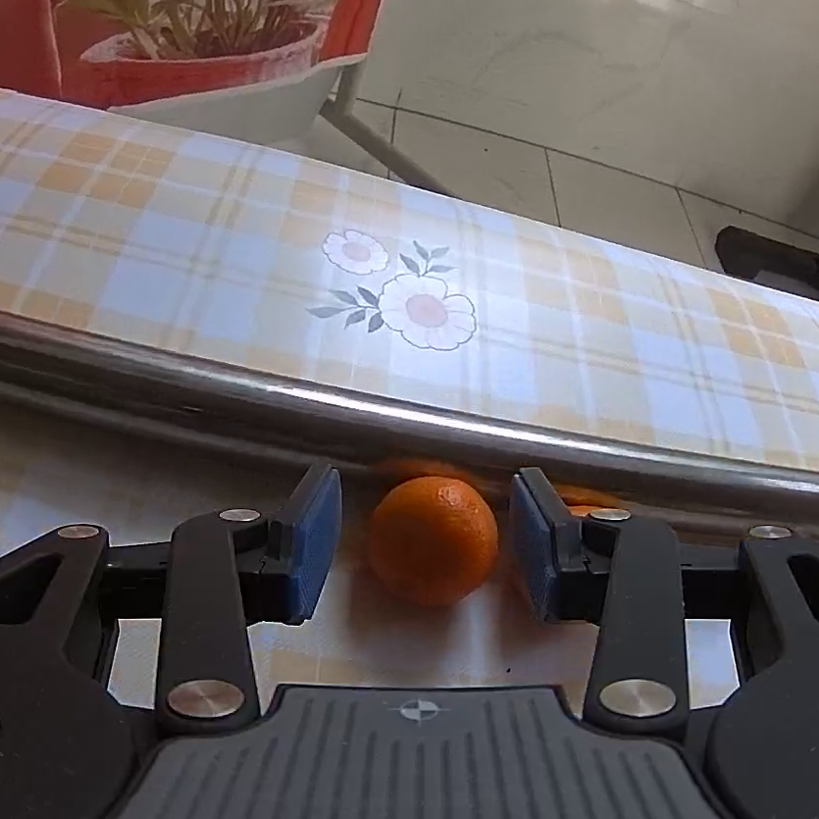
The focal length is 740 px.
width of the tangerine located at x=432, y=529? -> About 3.5 cm.
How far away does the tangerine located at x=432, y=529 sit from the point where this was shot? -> About 18.5 cm.
